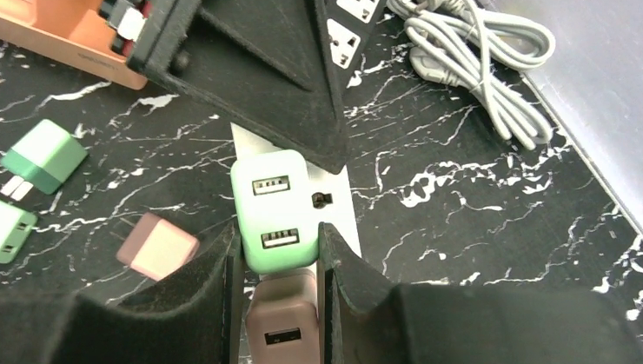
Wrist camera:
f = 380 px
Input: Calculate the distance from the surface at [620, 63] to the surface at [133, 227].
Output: 45.8 cm
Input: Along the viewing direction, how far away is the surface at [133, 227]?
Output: 29.7 cm
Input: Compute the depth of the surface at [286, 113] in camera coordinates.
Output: 13.7 cm
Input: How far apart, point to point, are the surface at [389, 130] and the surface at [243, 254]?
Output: 27.1 cm
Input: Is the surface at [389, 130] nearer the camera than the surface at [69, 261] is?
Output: no
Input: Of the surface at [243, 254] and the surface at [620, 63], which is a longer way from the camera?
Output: the surface at [620, 63]
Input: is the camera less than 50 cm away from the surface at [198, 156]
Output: yes
